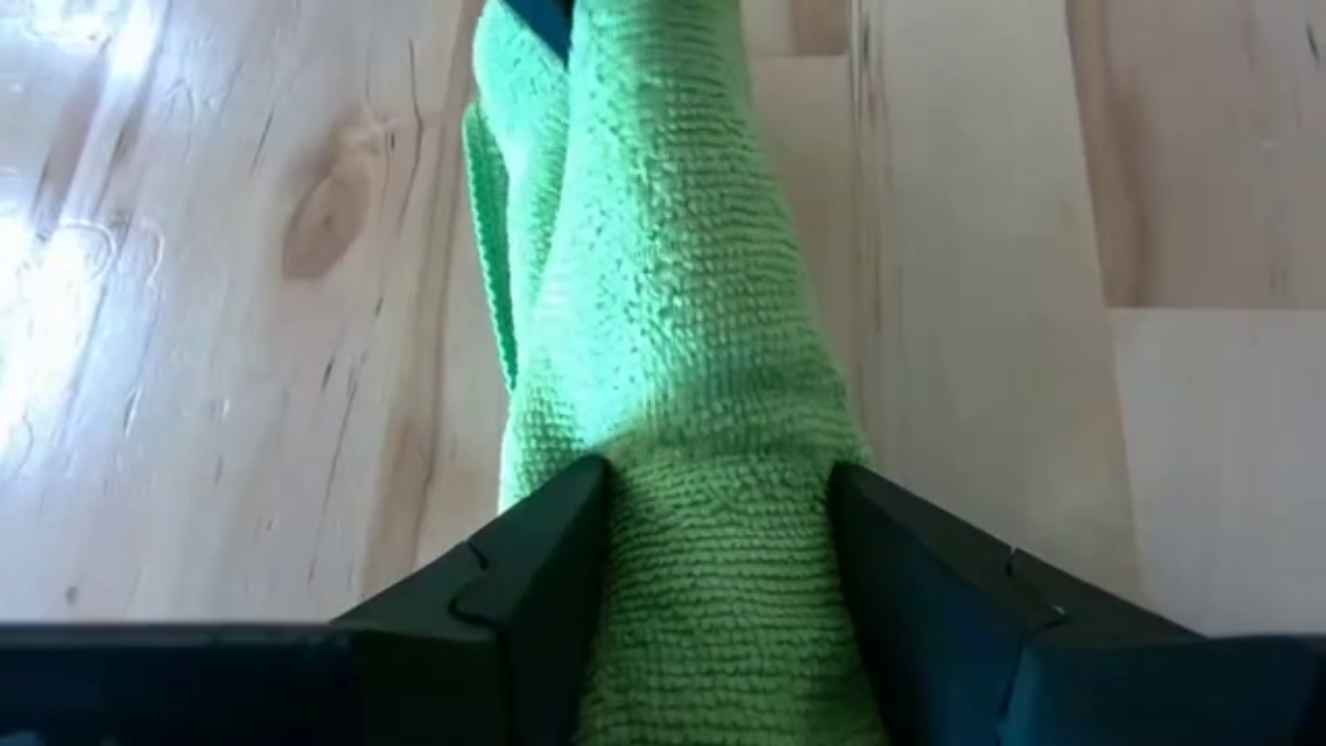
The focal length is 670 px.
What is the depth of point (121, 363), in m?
0.13
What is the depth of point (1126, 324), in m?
0.12
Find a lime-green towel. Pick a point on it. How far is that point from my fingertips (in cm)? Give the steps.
Where the fingertips would meet: pixel (730, 496), depth ≈ 11.0 cm
Lime-green towel: pixel (674, 376), depth ≈ 9.9 cm
Ahead = object depth - fingertip depth = 9.9 - 11.0 = -1.1 cm
Right of the fingertips ≈ -0.9 cm
Down from the fingertips ≈ -1.9 cm
Distance = sqrt(ahead^2 + right^2 + down^2) = sqrt((-1.1)^2 + (-0.9)^2 + (-1.9)^2) = 2.4 cm
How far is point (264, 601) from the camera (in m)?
0.12
